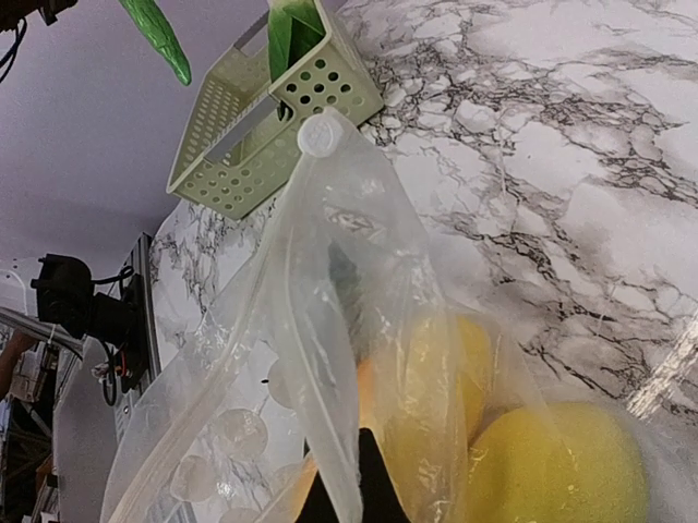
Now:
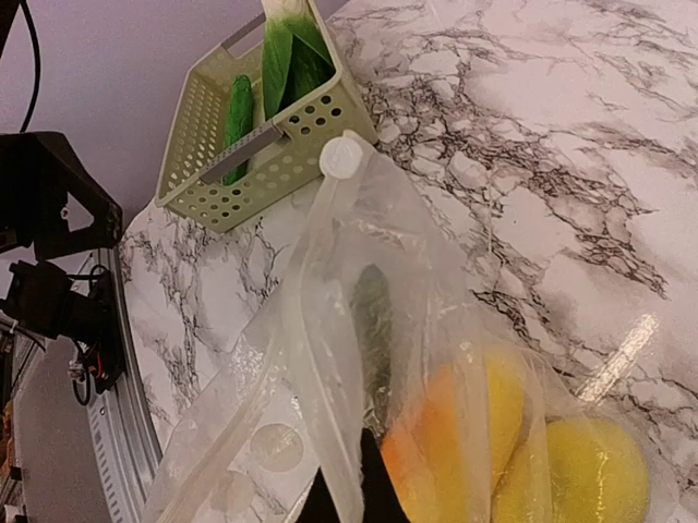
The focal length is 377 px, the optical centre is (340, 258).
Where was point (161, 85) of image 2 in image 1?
[182, 92]
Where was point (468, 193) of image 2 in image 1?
[477, 137]
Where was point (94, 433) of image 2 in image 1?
[119, 432]
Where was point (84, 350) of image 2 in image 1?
[114, 352]
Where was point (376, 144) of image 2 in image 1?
[382, 109]
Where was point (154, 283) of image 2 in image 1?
[177, 279]
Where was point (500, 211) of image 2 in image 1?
[512, 149]
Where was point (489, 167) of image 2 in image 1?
[497, 108]
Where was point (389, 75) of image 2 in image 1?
[395, 46]
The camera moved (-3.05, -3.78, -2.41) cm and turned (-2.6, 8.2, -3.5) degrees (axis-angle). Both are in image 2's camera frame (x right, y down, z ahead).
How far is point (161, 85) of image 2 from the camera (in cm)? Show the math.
In image 1: (182, 92)
Lens distortion: too large to triangulate
Estimated depth ≈ 51.3 cm
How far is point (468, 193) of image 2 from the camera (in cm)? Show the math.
In image 1: (477, 137)
Lens distortion: too large to triangulate
Estimated depth ≈ 25.6 cm
